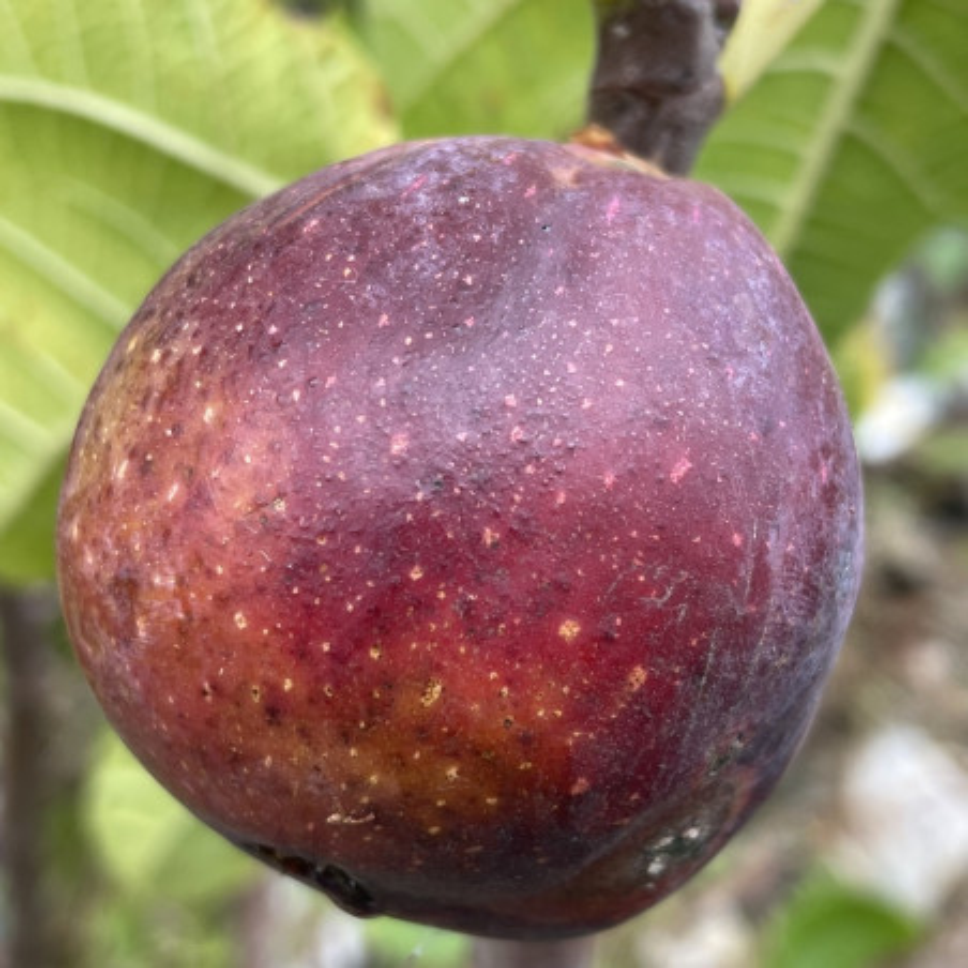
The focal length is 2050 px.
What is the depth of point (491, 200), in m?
0.135
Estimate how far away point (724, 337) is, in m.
0.131
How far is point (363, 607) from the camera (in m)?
0.123
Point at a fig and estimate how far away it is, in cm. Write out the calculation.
Location: (470, 530)
Opposite edges: (187, 806), (759, 240)
Apparent span = √((759 − 187)² + (806 − 240)²) = 805 px
True span ≈ 5.0 cm
Depth = focal length × true span ÷ apparent span = 2050 × 5.0 ÷ 805 = 12.7 cm
